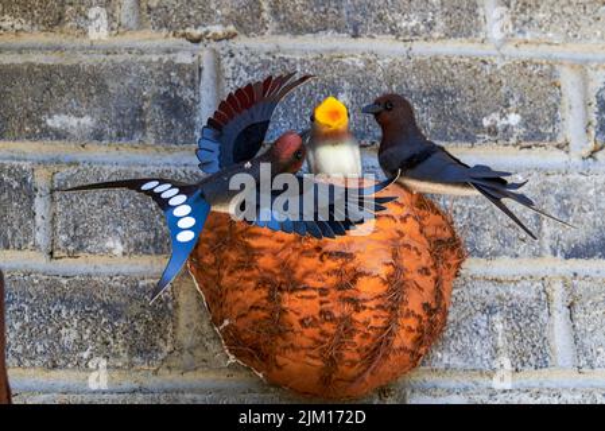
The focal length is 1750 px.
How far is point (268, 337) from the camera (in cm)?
100.6
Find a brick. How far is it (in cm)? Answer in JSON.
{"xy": [429, 89], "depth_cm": 115.4}
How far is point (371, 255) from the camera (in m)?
0.99
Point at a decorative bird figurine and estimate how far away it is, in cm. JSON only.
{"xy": [240, 158], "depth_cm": 104.0}
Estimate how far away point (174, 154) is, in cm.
113.3
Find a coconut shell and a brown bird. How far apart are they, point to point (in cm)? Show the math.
Coconut shell: at (332, 298), depth ≈ 98.9 cm
Brown bird: at (437, 162), depth ≈ 102.5 cm
Difference in the image plane ≈ 10.0 cm
Depth difference = 102.5 - 98.9 = 3.6 cm
Total distance = √(difference in the image plane² + depth difference²) = √(10.0² + 3.6²) = 10.6 cm
